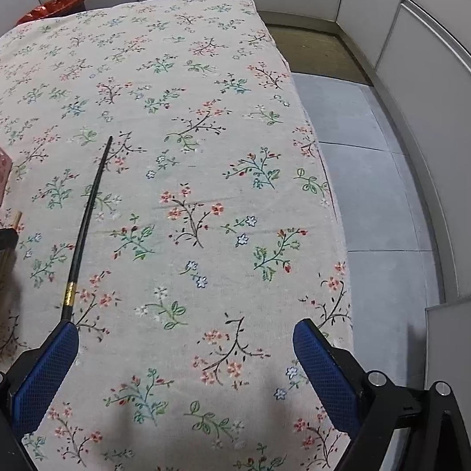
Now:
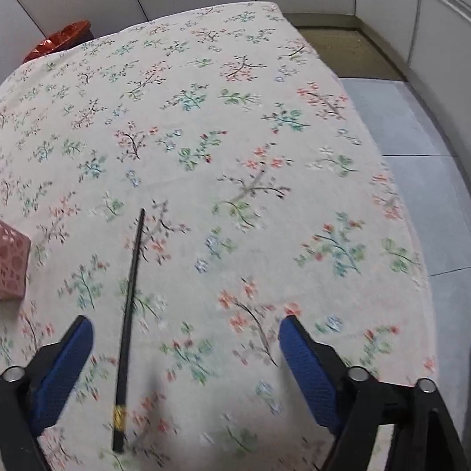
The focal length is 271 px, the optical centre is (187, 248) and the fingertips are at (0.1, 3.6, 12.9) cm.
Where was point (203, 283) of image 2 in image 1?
[150, 185]
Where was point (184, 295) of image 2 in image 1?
[134, 194]
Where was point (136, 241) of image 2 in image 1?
[102, 158]
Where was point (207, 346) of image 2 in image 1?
[149, 230]
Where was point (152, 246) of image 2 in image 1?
[114, 161]
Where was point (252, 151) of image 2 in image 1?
[202, 104]
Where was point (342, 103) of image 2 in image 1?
[282, 78]
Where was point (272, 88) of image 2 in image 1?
[228, 63]
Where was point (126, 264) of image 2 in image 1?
[92, 174]
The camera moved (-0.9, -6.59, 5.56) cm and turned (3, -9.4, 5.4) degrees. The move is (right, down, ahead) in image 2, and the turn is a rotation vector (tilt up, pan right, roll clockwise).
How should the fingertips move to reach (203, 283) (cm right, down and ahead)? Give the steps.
Same point in image 1: (150, 185)
Lens distortion: small
With the camera's turn undone = (150, 185) rotated by (-3, 9.4, -5.4) degrees = (190, 202)
Disparity in y = 202 - 283 = -81 px
Pixels from centre = 202 - 248 = -46 px
Depth = (focal length * move down - pixels from centre * move ahead) / disparity = (271 * (-6.59) - (-46) * 5.56) / (-81) = (-1785.89 - (-255.76)) / (-81) = -1530.13 / (-81) = 18.9 cm
Right of the camera = (x - centre x) * depth / focal length = (203 - 187) * 18.9 / 271 = 1.1 cm
Down from the camera = (y - centre y) * depth / focal length = (283 - 248) * 18.9 / 271 = 2.4 cm
Offset = (right, down, depth) - fingertips = (1.1, 2.4, 18.9) - (0.1, 3.6, 12.9) = (1.0, -1.2, 6.0) cm
Is that point where the fingertips would close? no
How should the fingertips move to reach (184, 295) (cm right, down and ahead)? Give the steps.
Same point in image 1: (134, 194)
Lens distortion: small
With the camera's turn undone = (134, 194) rotated by (-3, 9.4, -5.4) degrees = (175, 213)
Disparity in y = 213 - 295 = -82 px
Pixels from centre = 213 - 248 = -35 px
Depth = (focal length * move down - pixels from centre * move ahead) / disparity = (271 * (-6.59) - (-35) * 5.56) / (-82) = (-1785.89 - (-194.6)) / (-82) = -1591.29 / (-82) = 19.4 cm
Right of the camera = (x - centre x) * depth / focal length = (184 - 187) * 19.4 / 271 = -0.2 cm
Down from the camera = (y - centre y) * depth / focal length = (295 - 248) * 19.4 / 271 = 3.4 cm
Offset = (right, down, depth) - fingertips = (-0.2, 3.4, 19.4) - (0.1, 3.6, 12.9) = (-0.3, -0.2, 6.5) cm
Is that point where the fingertips would close? no
